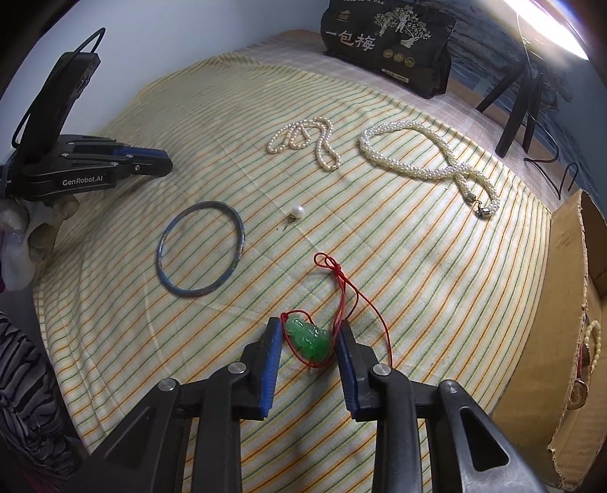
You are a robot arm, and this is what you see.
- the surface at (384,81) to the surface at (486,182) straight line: 21.3 cm
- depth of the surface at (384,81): 24.8 cm
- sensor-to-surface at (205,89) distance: 24.3 cm
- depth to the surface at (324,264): 13.8 cm
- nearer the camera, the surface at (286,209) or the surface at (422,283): the surface at (422,283)
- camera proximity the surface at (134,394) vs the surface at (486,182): the surface at (134,394)
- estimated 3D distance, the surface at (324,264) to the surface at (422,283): 6.2 cm
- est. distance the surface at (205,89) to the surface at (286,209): 26.6 cm
